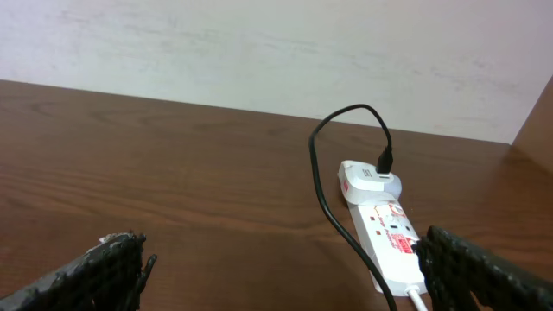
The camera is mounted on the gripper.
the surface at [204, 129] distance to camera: 510 mm.
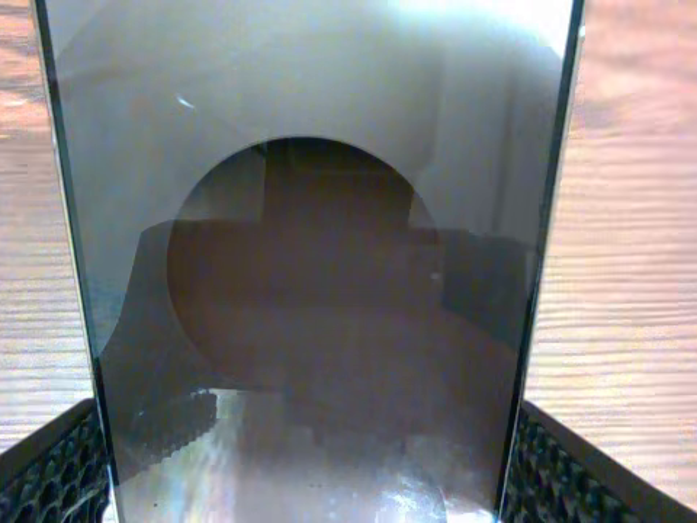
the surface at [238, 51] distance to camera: 74 mm.
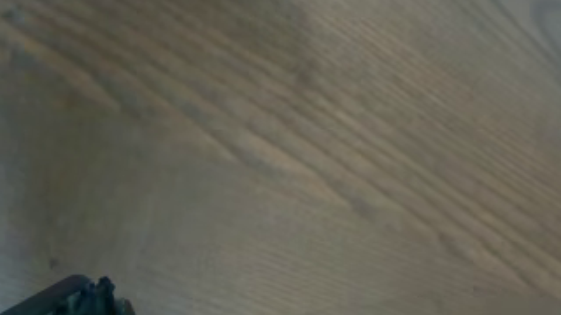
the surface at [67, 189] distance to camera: 315 mm.
